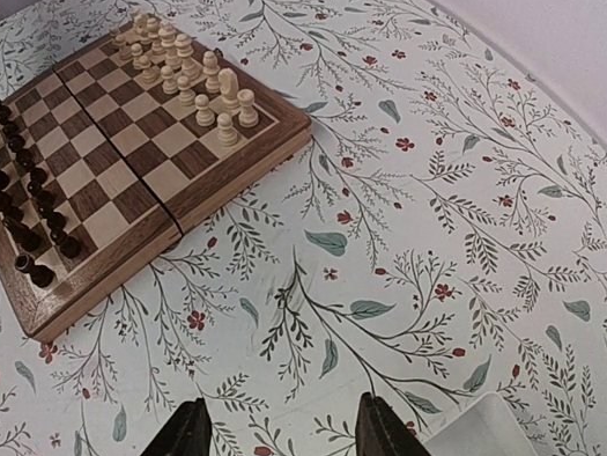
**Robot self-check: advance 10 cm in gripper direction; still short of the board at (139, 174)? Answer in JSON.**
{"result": true}

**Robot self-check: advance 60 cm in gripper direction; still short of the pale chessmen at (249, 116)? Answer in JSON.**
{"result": false}

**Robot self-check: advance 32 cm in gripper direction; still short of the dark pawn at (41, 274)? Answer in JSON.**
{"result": false}

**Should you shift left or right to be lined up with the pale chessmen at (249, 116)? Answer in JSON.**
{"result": "left"}

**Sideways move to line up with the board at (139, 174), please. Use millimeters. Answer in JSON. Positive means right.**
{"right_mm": -110}

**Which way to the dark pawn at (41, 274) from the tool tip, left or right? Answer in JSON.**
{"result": "left"}

